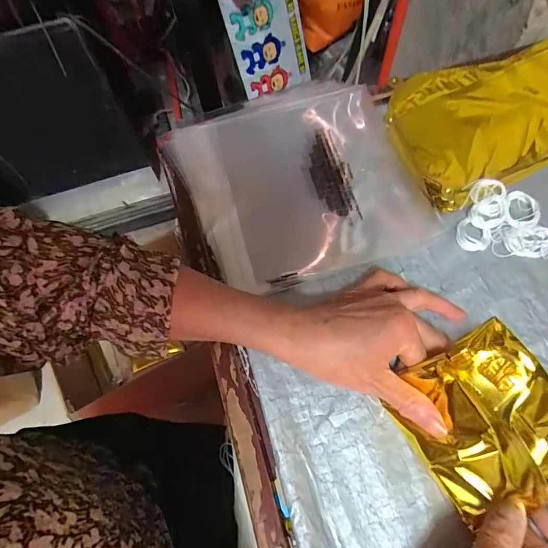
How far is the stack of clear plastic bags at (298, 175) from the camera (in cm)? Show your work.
Opposite edges: (199, 228), (397, 155)
Actual span: about 22.2 cm
Span in the image = sqrt((397 - 199)^2 + (228 - 155)^2) = 211 px
Focal length: about 390 px
Distance from the camera = focal length * actual span / span in the image = 390 * 22.2 / 211 = 41.0 cm
